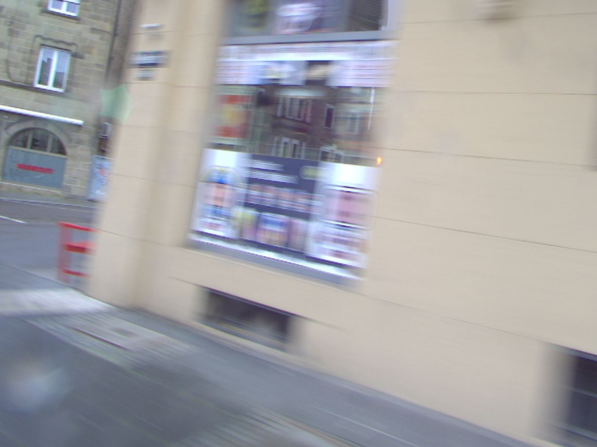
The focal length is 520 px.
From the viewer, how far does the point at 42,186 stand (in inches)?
976

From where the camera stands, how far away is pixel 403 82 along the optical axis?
13.2 feet

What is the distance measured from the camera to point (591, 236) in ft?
10.5

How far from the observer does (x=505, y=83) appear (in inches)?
141

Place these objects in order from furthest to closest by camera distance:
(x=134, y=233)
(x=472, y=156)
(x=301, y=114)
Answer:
(x=301, y=114) > (x=134, y=233) > (x=472, y=156)

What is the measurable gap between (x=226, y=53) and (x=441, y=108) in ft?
8.59

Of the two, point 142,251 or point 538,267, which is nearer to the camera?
point 538,267

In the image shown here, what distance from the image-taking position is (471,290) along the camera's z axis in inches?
142

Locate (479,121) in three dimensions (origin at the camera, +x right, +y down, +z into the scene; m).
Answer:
(1.33, -0.72, 3.66)

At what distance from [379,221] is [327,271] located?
0.76m

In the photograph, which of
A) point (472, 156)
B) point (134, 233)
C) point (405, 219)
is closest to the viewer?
point (472, 156)

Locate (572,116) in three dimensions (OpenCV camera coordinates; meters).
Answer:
(1.85, -0.70, 3.32)

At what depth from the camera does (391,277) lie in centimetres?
397

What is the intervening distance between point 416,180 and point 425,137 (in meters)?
0.33

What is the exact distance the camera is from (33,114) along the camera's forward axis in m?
24.1

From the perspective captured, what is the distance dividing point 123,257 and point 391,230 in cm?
301

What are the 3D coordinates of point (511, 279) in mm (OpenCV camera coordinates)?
(1467, 372, 3453)

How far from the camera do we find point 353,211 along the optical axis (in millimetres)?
4485

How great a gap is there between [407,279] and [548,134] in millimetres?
1429

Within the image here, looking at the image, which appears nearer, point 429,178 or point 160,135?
point 429,178

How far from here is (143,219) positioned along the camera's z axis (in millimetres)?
5533

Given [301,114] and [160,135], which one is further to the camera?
[301,114]

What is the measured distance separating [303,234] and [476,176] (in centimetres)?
171
